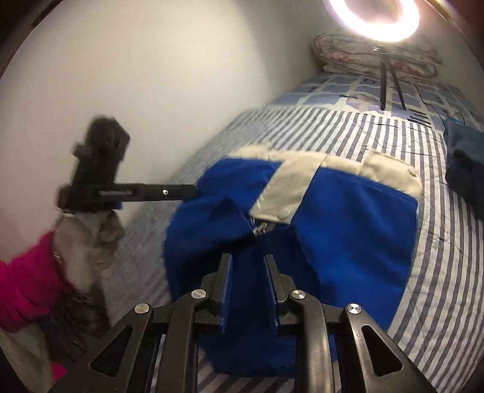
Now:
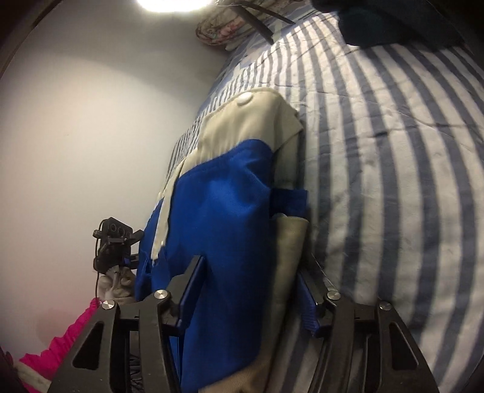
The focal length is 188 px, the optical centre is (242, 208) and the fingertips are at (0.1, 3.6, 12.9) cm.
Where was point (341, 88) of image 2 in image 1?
[432, 202]
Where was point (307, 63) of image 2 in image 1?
[417, 164]
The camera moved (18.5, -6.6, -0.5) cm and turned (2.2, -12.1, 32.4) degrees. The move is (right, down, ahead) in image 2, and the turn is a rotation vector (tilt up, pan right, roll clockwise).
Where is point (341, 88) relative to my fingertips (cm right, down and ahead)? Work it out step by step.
In image 1: (432, 202)
Lens distortion: too large to triangulate
Depth by eye ≈ 11.7 cm
Right of the camera ≈ 8.3 cm
Down from the camera ≈ -10.1 cm
Offset = (right, down, depth) - fingertips = (8.3, -10.1, 11.7) - (0.1, 3.6, 12.9) = (8.2, -13.7, -1.2) cm
Between the fingers? no
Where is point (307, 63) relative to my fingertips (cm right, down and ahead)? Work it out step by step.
In image 1: (417, 164)
Lens distortion: too large to triangulate
Depth by eye ≈ 16.2 cm
Right of the camera ≈ 7.7 cm
Down from the camera ≈ -17.3 cm
Offset = (right, down, depth) - fingertips = (7.7, -17.3, 16.2) - (0.1, 3.6, 12.9) = (7.6, -20.9, 3.3) cm
Between the fingers? no
